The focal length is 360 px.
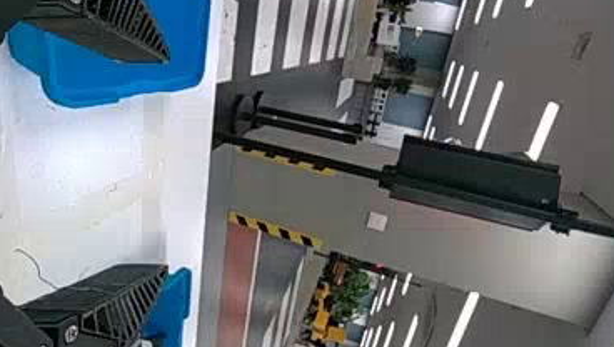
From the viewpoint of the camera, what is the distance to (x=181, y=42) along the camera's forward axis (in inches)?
18.38

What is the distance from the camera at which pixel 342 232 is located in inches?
108.48

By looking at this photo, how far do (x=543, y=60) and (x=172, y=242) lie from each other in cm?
515.4

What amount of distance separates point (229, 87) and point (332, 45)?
125.65 inches

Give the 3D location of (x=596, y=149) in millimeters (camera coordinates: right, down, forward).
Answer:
(2344, -198, 2957)

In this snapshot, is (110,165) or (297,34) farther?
(297,34)

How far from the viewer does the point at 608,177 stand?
8.956ft

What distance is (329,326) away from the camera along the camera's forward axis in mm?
9732

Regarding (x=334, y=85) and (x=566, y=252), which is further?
(x=334, y=85)

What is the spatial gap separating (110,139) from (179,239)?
0.968ft

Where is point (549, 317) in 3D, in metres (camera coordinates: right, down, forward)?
(1.970, 1.173, 2.993)

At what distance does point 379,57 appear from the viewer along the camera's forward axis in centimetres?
801.1

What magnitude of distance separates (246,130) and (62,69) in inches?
99.12

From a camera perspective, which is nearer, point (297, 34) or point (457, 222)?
point (457, 222)

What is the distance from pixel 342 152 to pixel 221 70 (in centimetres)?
112.5

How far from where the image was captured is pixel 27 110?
34.0cm

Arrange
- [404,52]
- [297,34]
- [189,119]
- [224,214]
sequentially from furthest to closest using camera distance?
1. [404,52]
2. [297,34]
3. [224,214]
4. [189,119]

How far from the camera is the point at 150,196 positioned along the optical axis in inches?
22.55

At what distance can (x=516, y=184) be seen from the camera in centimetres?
167.7

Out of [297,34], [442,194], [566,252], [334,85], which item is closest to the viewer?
[442,194]

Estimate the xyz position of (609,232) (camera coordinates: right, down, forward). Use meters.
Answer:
(1.279, 0.250, 1.555)

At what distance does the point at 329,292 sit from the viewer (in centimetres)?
1026.5

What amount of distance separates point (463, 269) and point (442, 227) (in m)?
0.35
